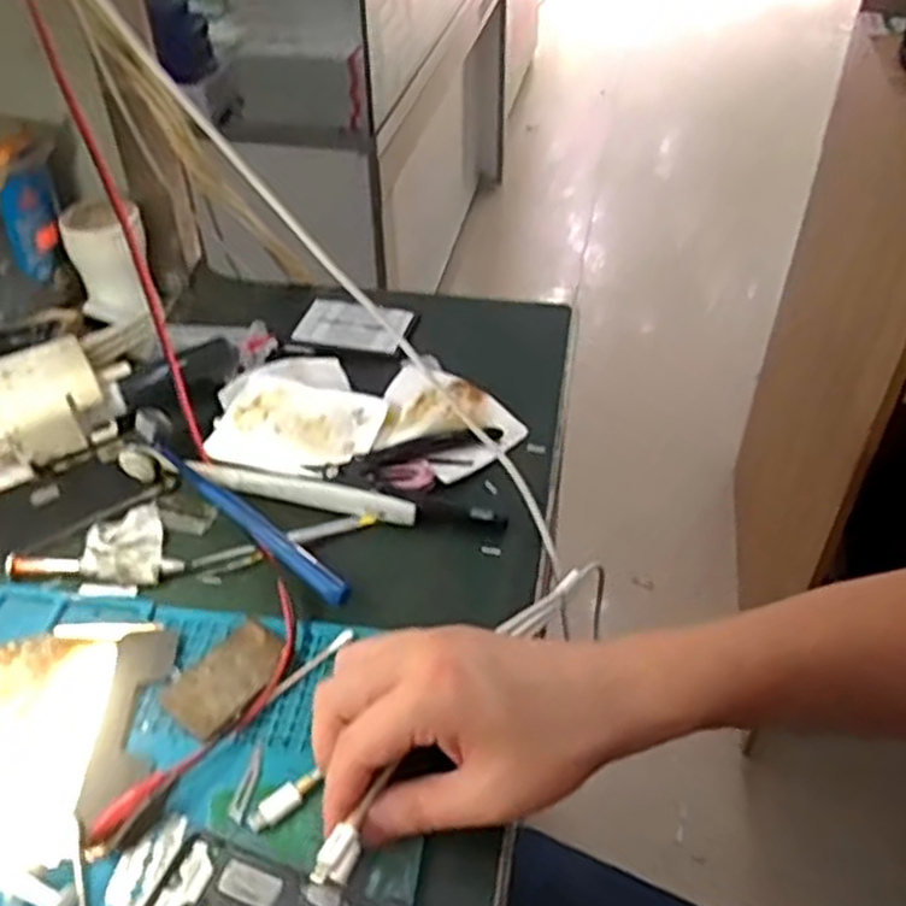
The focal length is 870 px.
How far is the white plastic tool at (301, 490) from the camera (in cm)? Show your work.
Edge pixels: (191, 467), (417, 515)
Real size across the line of sight ≈ 13.4 cm
Size in the image = √((417 − 191)² + (515 − 467)²) = 231 px
Distance from the camera = focal length × real size ÷ size in the image = 870 × 13.4 ÷ 231 = 50.5 cm
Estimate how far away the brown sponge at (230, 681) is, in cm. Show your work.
Edge pixels: (179, 725), (274, 633)
Real size across the line of sight ≈ 6.4 cm
Size in the image = √((274 − 179)² + (725 − 633)²) = 132 px
Distance from the camera = focal length × real size ÷ size in the image = 870 × 6.4 ÷ 132 = 42.2 cm
